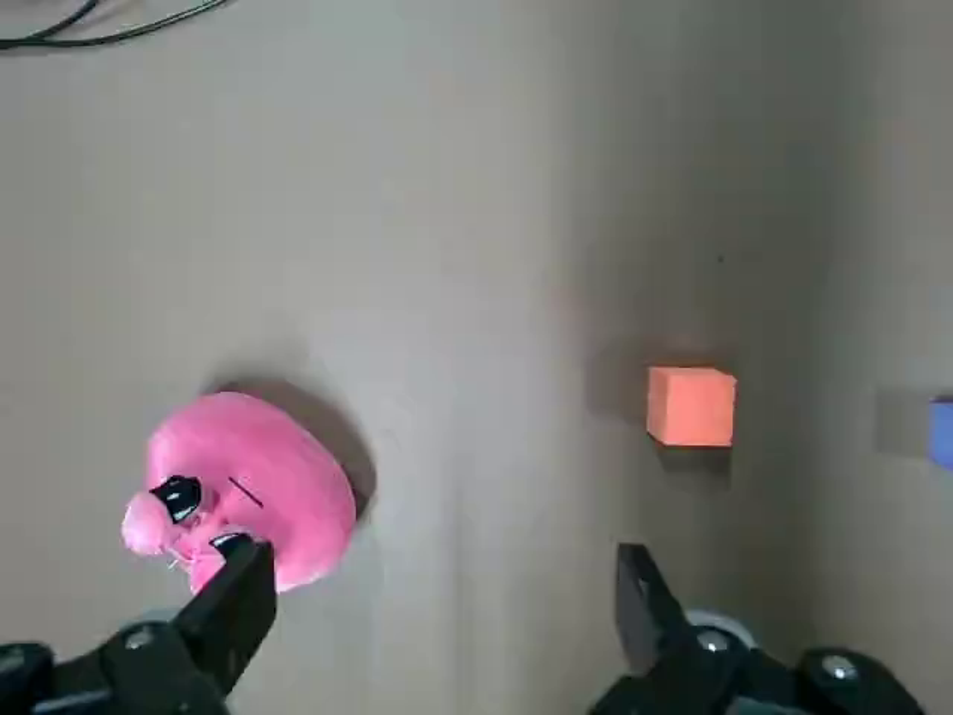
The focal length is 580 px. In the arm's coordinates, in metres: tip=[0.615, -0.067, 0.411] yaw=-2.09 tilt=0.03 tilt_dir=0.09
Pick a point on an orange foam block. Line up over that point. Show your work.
Orange foam block: pixel (690, 398)
Spot straight below the gripper: (485, 373)
Offset right in the image ≈ 0.182 m
Offset up in the image ≈ -0.016 m
Image right, in the arm's axes = (cos(yaw), sin(yaw)) = (cos(-2.09), sin(-2.09)) = (-0.496, -0.868)
Image up, in the arm's axes = (-sin(yaw), cos(yaw)) = (0.868, -0.496)
Move = offset right · image right + offset up · image up = 0.182 · (-0.496, -0.868) + (-0.016) · (0.868, -0.496) = (-0.104, -0.150) m
Goal = tip + move = (0.615, -0.067) + (-0.104, -0.150) = (0.511, -0.217) m
Distance to move = √((-0.104)² + (-0.150)²) = 0.183 m
Lined up to begin with (within 0.02 m)? 0.183 ≥ 0.02, so no
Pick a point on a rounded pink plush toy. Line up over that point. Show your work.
Rounded pink plush toy: pixel (233, 468)
Spot straight below the gripper: (485, 373)
Offset right in the image ≈ -0.199 m
Offset up in the image ≈ -0.062 m
Image right, in the arm's axes = (cos(yaw), sin(yaw)) = (cos(-2.09), sin(-2.09)) = (-0.496, -0.868)
Image up, in the arm's axes = (-sin(yaw), cos(yaw)) = (0.868, -0.496)
Move = offset right · image right + offset up · image up = -0.199 · (-0.496, -0.868) + (-0.062) · (0.868, -0.496) = (0.045, 0.203) m
Goal = tip + move = (0.615, -0.067) + (0.045, 0.203) = (0.660, 0.136) m
Distance to move = √(0.045² + 0.203²) = 0.208 m
Lined up to begin with (within 0.02 m)? 0.208 ≥ 0.02, so no
